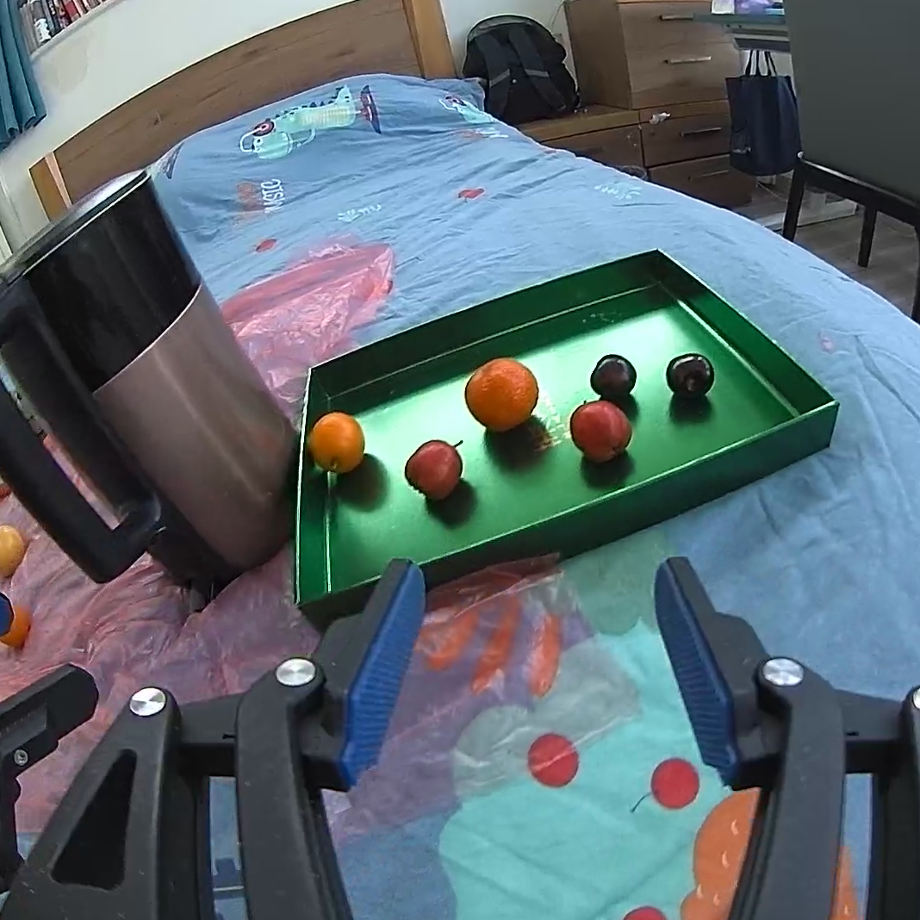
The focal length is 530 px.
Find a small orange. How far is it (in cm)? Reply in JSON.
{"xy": [337, 442], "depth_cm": 31.9}
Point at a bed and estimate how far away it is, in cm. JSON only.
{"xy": [856, 457], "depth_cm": 25.3}
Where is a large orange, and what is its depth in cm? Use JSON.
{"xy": [500, 394], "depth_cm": 31.1}
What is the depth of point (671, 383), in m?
0.317
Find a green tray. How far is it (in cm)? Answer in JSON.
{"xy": [727, 492], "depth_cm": 26.6}
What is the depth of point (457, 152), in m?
1.004
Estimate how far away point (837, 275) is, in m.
0.425
